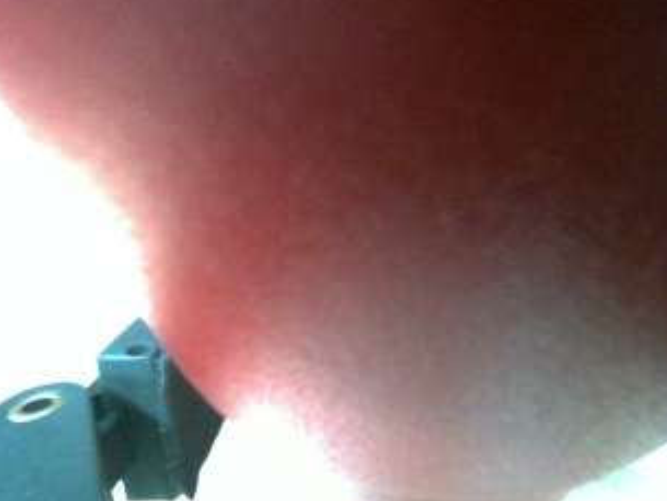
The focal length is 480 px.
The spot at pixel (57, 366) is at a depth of 20 cm.
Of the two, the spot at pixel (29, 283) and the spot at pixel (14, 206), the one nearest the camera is the spot at pixel (29, 283).
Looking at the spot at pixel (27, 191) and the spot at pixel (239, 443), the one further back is the spot at pixel (27, 191).
